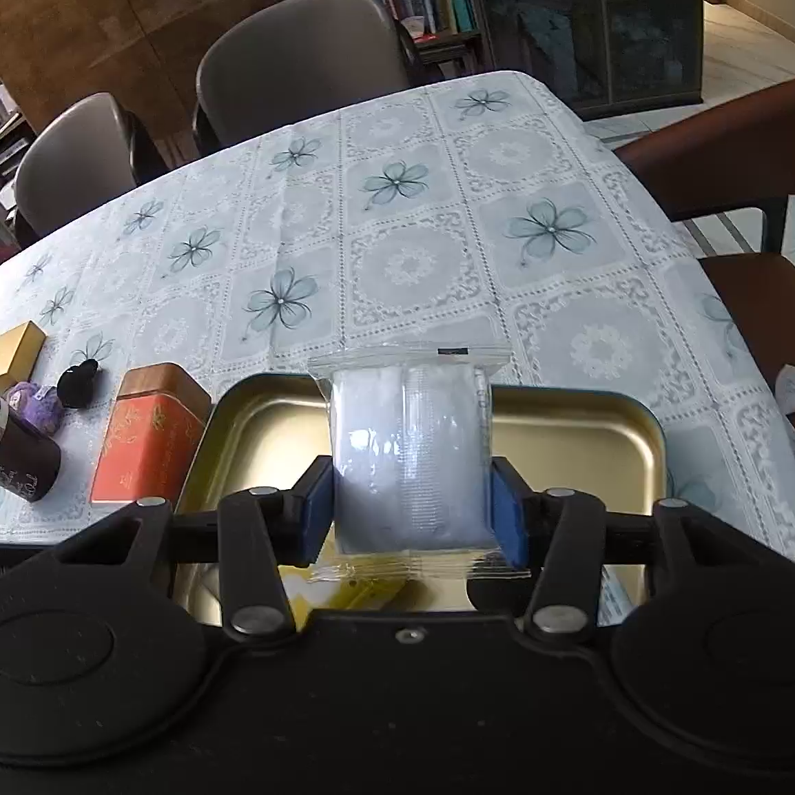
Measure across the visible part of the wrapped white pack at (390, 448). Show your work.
Actual size ≈ 4.1 cm
Opposite edges: (331, 450), (490, 446)
Apparent size = √((490 − 331)² + (450 − 446)²) = 159 px
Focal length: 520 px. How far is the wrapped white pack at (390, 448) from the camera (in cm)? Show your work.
Depth = focal length × actual size ÷ apparent size = 520 × 4.1 ÷ 159 = 13.4 cm
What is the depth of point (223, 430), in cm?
36.0
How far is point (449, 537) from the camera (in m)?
0.12
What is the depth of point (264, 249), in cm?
51.4
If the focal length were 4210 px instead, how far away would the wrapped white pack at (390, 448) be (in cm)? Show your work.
Depth = focal length × actual size ÷ apparent size = 4210 × 4.1 ÷ 159 = 108.6 cm
